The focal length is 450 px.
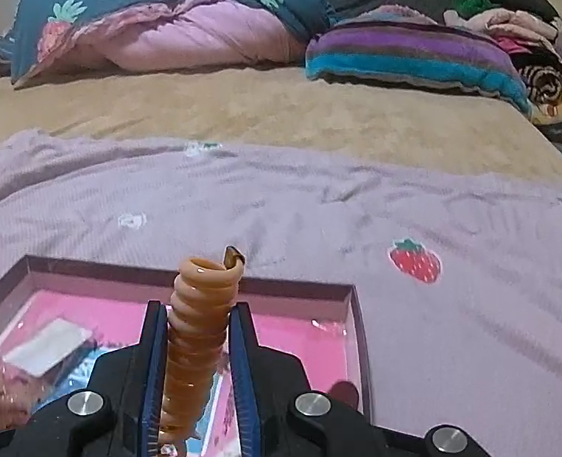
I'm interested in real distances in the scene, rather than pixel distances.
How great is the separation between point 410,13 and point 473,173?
98.9 cm

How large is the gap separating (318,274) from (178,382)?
314mm

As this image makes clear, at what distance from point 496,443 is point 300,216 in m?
0.331

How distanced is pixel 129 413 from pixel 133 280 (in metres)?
0.319

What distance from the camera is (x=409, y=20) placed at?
1149 mm

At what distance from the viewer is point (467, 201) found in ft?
1.870

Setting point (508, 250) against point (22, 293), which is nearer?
point (22, 293)

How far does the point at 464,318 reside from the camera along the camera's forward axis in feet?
1.242

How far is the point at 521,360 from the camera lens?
1.083 ft

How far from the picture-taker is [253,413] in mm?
81

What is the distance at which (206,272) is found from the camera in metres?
0.117

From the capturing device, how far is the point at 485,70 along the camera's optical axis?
1.063m

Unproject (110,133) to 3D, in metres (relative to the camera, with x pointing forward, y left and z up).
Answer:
(0.776, 0.311, 0.174)

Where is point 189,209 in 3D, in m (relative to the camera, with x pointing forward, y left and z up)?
(0.519, 0.106, 0.022)

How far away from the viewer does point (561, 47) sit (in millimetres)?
1320

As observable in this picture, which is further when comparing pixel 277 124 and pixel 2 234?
pixel 277 124
